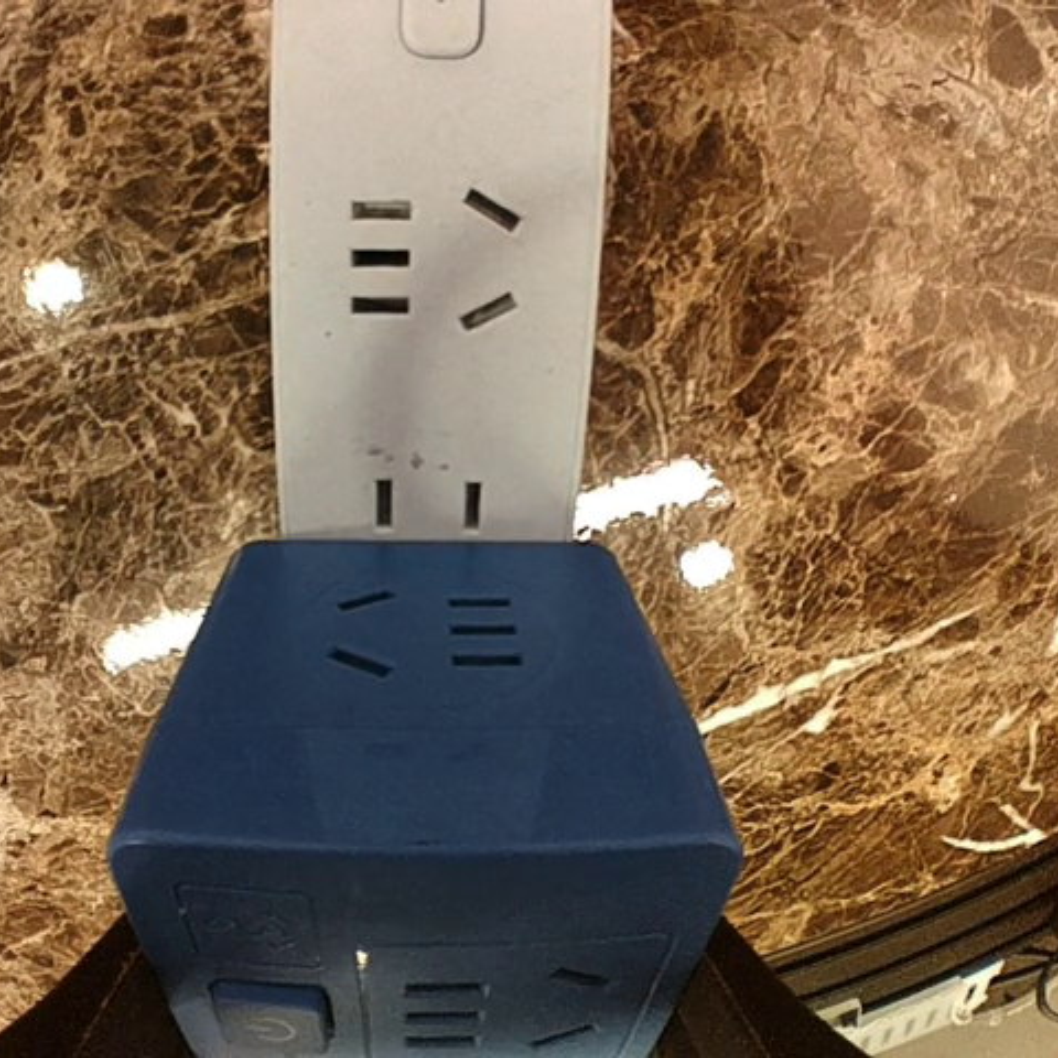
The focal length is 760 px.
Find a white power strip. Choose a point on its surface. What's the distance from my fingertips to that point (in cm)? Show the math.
Where the fingertips would meet: at (425, 913), depth ~ 9.4 cm
White power strip: at (439, 126), depth ~ 8.6 cm
Ahead = object depth - fingertip depth = 8.6 - 9.4 = -0.8 cm
Right of the fingertips ~ 0.2 cm
Down from the fingertips ~ -10.3 cm
Total distance = sqrt(ahead**2 + right**2 + down**2) = sqrt((-0.8)**2 + 0.2**2 + (-10.3)**2) = 10.3 cm
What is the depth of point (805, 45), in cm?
10.0
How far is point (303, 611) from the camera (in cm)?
9.3
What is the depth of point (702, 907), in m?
0.064
